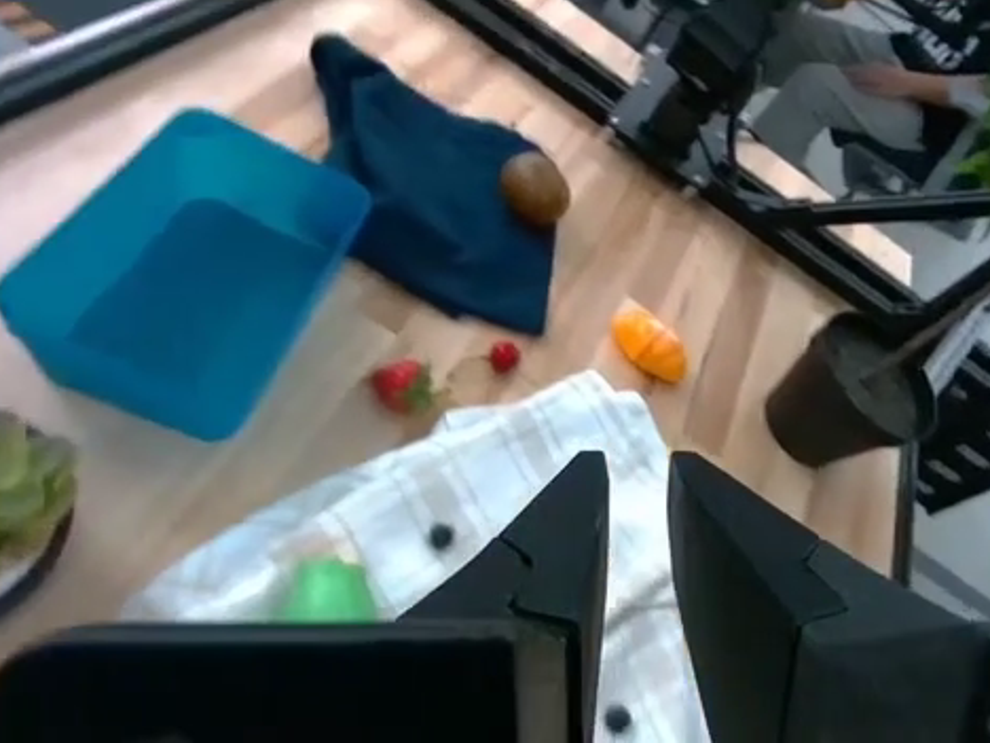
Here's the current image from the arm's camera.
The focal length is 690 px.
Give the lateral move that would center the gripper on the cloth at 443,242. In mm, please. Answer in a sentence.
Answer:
The side offset from the fingertips to the cloth at 443,242 works out to 121 mm to the left.
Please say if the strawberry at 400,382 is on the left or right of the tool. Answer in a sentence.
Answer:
Aligning the TCP with the strawberry at 400,382 requires a shift to the left.
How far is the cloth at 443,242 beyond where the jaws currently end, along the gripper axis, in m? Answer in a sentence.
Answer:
Ignoring sideways offset, the cloth at 443,242 is ahead of the fingertips along the gripper's axis by 0.429 m.
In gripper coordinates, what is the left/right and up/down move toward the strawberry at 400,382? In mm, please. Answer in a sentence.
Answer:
The alignment correction needed for the strawberry at 400,382 in the gripper's own frame is 130 mm to the left and 103 mm down.
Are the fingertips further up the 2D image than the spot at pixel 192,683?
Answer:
Yes.
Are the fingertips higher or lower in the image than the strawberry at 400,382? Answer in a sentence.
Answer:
The fingertips are lower in the image.
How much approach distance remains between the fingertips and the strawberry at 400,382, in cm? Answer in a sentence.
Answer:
Moving straight along its axis, the tool tip reaches the level of the strawberry at 400,382 after 31.4 cm.
